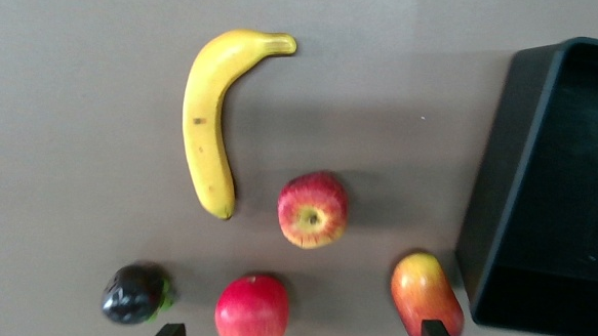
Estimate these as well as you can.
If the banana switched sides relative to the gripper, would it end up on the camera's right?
yes
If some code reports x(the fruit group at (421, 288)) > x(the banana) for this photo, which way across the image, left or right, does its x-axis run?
right
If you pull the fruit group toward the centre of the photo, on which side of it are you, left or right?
left
